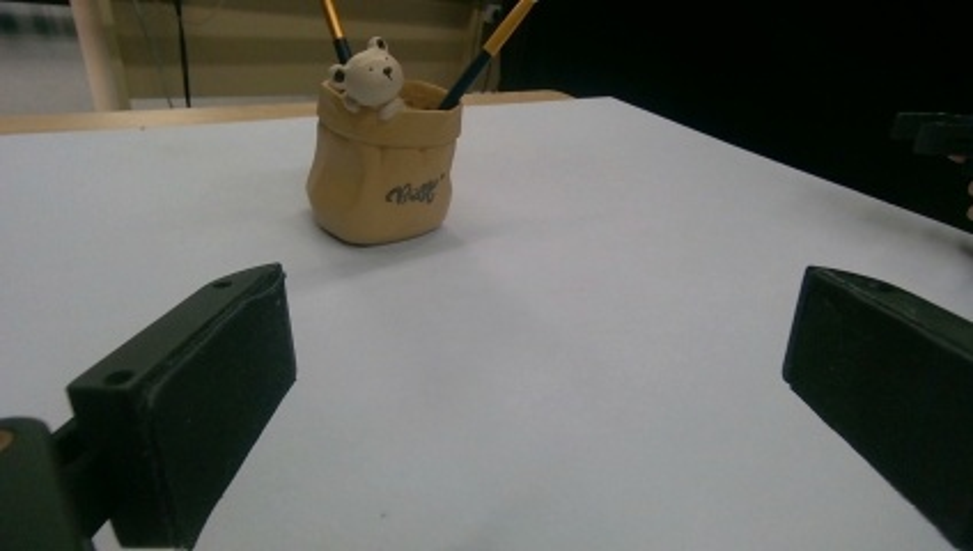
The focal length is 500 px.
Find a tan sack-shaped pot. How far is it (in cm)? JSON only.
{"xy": [379, 182], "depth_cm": 26.0}
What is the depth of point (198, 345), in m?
0.065
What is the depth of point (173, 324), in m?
0.069
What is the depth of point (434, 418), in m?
0.191
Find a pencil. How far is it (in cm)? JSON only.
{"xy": [336, 30], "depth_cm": 27.1}
